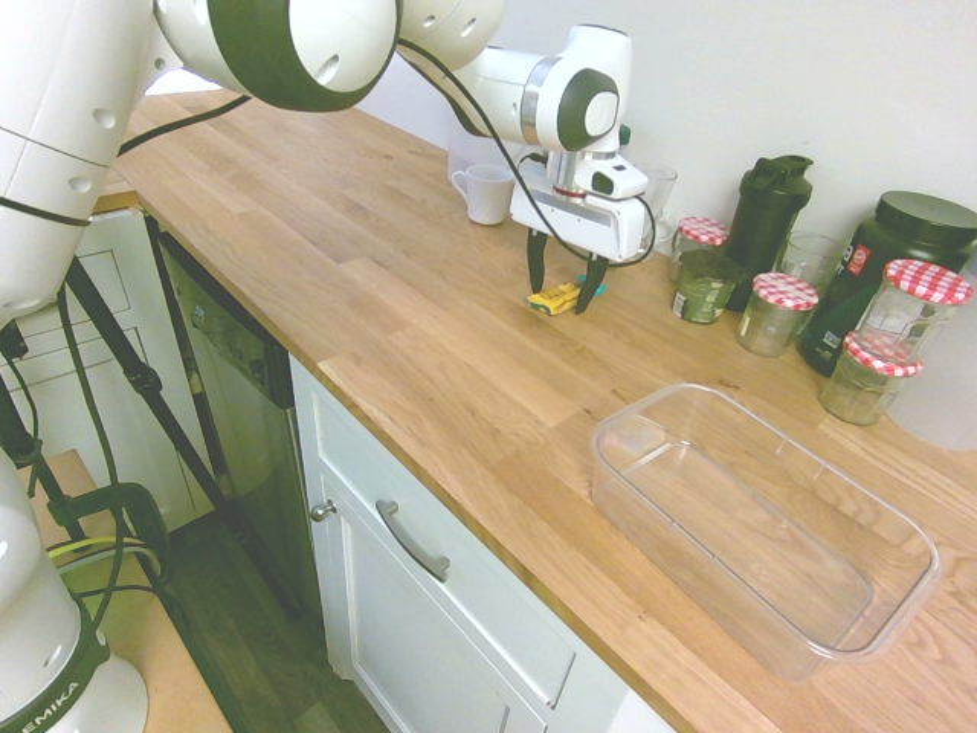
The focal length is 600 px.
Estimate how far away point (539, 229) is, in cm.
83.5
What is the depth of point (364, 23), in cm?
29.5
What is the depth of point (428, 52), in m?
0.456
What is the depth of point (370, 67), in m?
0.318
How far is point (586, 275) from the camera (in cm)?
79.9
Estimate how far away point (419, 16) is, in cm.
41.0
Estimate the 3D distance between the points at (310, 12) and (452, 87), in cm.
37.8
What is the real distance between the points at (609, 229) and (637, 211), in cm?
3.9
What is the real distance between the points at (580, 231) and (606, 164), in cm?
9.0
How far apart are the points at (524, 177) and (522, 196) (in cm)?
2.5
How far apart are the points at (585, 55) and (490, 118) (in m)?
0.118
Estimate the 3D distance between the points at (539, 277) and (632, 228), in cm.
18.0
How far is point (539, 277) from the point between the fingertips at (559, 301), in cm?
4.7
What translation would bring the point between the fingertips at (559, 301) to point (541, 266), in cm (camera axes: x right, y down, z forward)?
-2.6, -5.1, 0.1
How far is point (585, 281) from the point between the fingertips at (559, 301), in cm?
6.9
